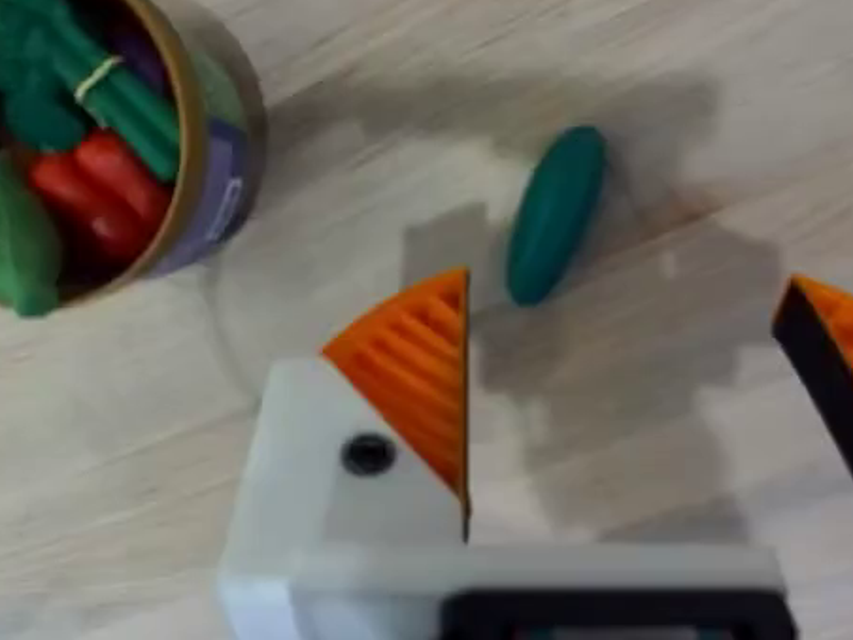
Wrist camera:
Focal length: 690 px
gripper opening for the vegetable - 34 millimeters
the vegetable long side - 88 millimeters
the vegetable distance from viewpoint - 317 millimeters
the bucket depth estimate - 302 millimeters
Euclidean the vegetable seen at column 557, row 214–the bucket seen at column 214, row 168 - 155 millimeters
